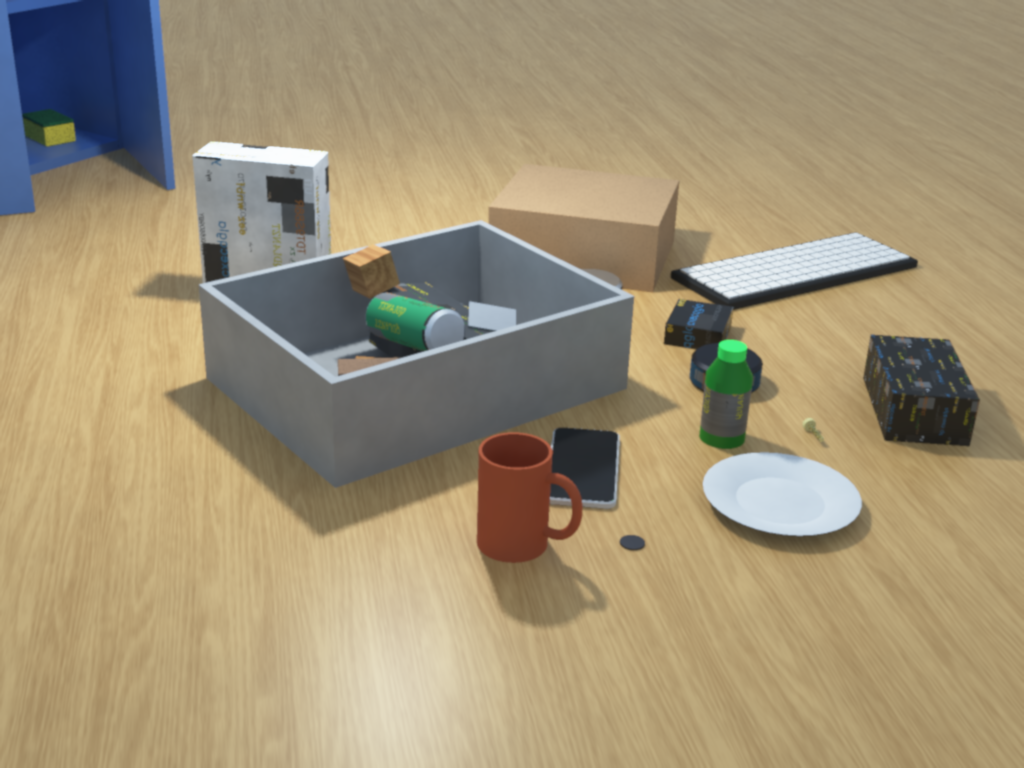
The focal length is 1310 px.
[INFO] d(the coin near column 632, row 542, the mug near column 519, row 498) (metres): 0.14
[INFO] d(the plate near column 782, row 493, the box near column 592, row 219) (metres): 0.59
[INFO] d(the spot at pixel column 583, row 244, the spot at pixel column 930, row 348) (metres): 0.50
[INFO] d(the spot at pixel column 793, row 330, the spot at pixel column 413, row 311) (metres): 0.55
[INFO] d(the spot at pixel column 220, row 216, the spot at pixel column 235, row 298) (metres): 0.22
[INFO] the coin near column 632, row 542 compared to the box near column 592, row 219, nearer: coin
